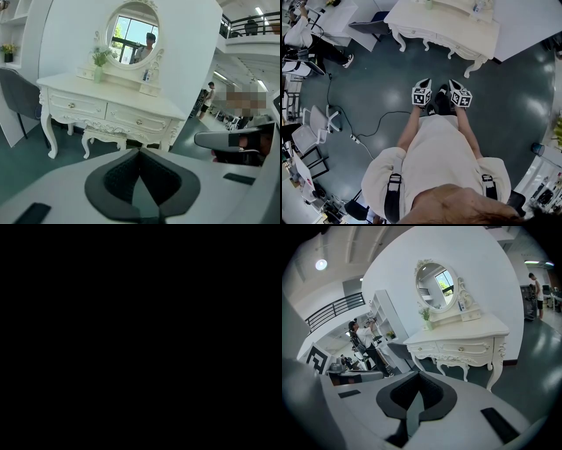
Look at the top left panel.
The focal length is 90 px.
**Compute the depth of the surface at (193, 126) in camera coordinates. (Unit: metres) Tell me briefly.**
Relative to the camera, the surface at (193, 126) sits at a depth of 2.487 m.

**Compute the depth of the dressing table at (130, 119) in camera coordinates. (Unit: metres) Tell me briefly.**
Relative to the camera, the dressing table at (130, 119) sits at a depth of 0.554 m.

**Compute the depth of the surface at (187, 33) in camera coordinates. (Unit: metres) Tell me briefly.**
Relative to the camera, the surface at (187, 33) sits at a depth of 0.678 m.

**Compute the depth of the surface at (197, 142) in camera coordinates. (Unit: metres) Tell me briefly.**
Relative to the camera, the surface at (197, 142) sits at a depth of 0.153 m.

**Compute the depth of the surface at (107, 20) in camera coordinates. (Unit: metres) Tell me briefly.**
Relative to the camera, the surface at (107, 20) sits at a depth of 0.559 m.

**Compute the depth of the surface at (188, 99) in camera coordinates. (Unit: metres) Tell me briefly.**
Relative to the camera, the surface at (188, 99) sits at a depth of 1.019 m.

